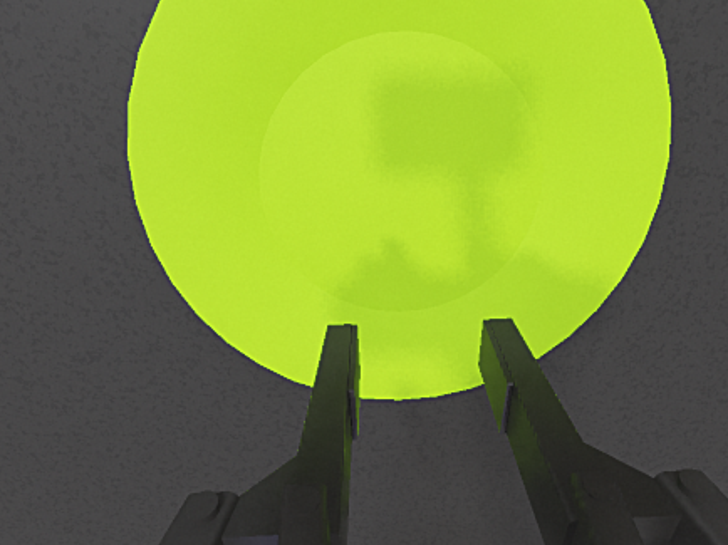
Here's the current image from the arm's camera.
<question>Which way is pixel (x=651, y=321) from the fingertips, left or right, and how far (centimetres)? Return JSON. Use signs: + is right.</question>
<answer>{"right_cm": 14.5}</answer>
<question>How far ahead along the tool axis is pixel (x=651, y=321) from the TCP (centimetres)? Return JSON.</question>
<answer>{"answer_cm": 10.8}</answer>
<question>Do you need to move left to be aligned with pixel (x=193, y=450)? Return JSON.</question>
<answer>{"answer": true}</answer>
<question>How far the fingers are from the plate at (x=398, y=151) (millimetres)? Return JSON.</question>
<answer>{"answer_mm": 109}</answer>
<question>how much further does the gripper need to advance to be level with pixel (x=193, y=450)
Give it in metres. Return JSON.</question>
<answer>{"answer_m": 0.104}</answer>
